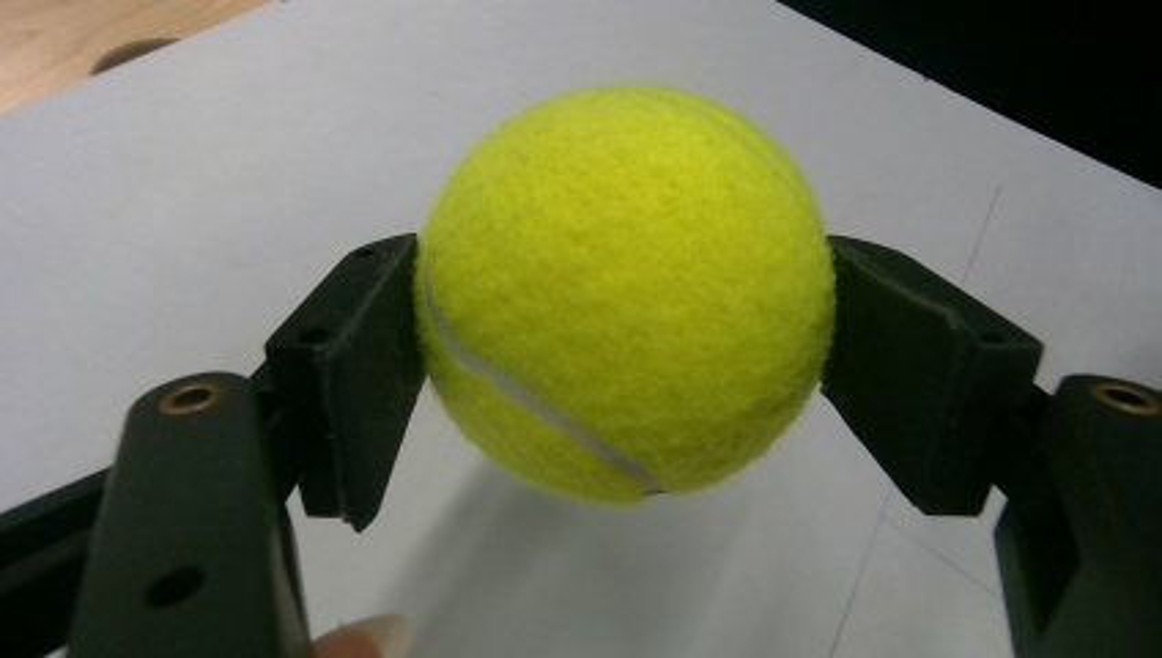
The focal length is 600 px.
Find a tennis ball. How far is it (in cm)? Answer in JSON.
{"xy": [626, 289], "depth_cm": 6.4}
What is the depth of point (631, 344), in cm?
6.5
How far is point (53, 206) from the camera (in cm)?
18.1
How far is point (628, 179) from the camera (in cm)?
6.6
